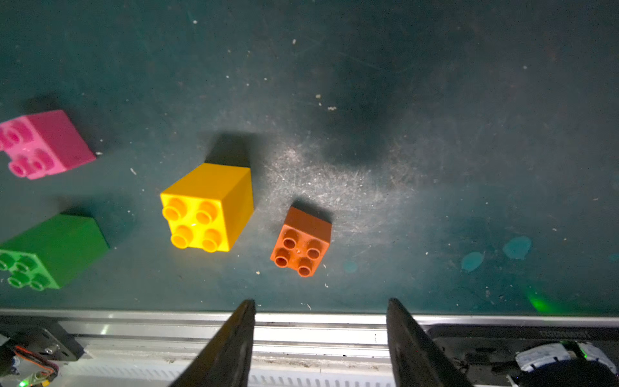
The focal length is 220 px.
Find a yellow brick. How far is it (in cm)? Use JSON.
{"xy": [207, 202], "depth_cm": 10.8}
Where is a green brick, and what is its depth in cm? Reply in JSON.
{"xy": [72, 252], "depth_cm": 15.9}
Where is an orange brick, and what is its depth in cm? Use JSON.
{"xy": [304, 241], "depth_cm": 13.7}
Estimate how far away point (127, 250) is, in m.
0.19
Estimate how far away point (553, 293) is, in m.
0.16
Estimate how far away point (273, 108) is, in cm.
12.3
